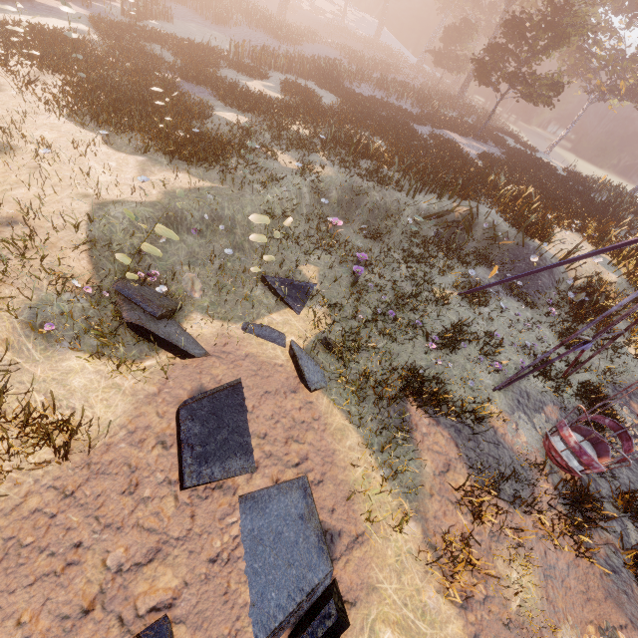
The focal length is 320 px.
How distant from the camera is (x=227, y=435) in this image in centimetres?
527

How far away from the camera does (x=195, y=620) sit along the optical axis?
375 centimetres

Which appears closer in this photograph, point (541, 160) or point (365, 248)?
point (365, 248)

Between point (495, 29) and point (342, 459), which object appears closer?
point (342, 459)

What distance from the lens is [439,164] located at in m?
15.9

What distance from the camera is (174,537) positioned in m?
4.21

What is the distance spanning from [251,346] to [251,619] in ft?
13.9

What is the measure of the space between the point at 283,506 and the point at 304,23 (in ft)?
232

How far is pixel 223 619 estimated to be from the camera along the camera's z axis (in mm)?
3818

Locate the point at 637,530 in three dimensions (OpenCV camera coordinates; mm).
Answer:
(6599, 4389, 6609)

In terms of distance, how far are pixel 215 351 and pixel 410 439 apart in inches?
164

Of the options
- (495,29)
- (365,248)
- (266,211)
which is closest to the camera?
(266,211)

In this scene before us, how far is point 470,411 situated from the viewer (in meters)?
7.05

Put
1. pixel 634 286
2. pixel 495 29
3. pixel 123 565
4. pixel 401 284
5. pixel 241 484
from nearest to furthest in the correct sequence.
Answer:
pixel 123 565
pixel 241 484
pixel 401 284
pixel 634 286
pixel 495 29

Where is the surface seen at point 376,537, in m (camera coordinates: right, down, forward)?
(0.83, 3.16, 4.61)

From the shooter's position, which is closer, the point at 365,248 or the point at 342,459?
the point at 342,459

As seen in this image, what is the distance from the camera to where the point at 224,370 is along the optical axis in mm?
6129

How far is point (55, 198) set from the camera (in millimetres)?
6719

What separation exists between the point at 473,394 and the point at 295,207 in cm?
735

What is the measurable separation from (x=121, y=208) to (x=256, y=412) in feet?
17.6

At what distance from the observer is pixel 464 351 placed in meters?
8.66

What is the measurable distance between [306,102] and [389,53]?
5262cm

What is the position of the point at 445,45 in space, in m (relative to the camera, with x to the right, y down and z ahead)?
(16.17, -35.09, 40.91)
